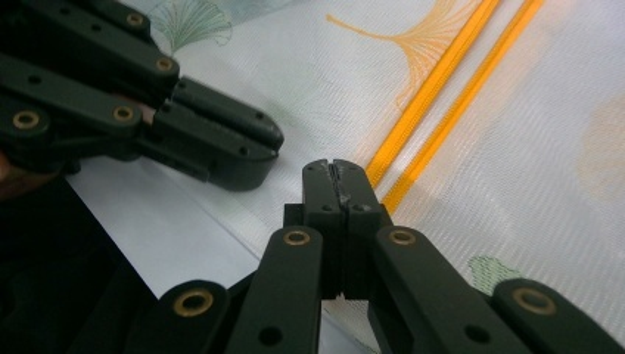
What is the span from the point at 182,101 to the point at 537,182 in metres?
0.112

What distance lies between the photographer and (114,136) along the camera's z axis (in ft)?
0.311

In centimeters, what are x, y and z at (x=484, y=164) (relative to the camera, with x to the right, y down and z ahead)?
(5.4, -0.4, 10.1)

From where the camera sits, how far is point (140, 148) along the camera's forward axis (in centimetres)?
10.1

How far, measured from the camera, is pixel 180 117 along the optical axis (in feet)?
0.327

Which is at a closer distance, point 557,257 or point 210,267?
point 557,257

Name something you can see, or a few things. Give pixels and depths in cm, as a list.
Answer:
- white sheet (170,227): 13.0 cm
- bag (516,148): 10.0 cm

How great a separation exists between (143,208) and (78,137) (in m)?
0.052

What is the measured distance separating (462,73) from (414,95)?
0.059 feet

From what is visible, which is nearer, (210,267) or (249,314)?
(249,314)

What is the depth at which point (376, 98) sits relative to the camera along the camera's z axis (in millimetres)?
121

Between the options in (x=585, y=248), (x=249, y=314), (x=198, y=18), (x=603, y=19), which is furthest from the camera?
(x=198, y=18)

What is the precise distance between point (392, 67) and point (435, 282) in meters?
0.092

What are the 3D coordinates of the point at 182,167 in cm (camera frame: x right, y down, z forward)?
(-4.2, -0.3, 10.4)

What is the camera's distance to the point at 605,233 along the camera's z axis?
85 mm

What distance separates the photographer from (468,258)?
0.305 ft

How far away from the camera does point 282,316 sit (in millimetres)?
48

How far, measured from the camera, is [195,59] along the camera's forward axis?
0.160 meters
